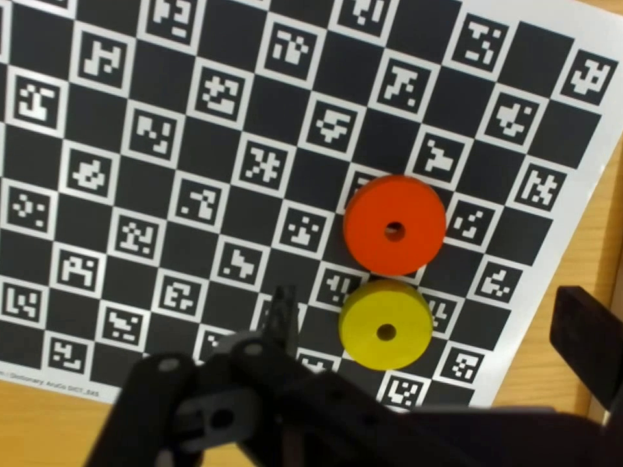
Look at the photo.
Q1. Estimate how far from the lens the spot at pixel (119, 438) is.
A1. 8.8 centimeters

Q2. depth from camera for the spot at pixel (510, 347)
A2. 19.4 centimeters

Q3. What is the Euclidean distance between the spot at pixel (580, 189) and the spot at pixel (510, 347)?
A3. 7.0 centimeters

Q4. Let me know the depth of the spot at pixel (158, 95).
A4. 16.8 centimeters

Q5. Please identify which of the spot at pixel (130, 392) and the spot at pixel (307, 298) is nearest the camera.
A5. the spot at pixel (130, 392)

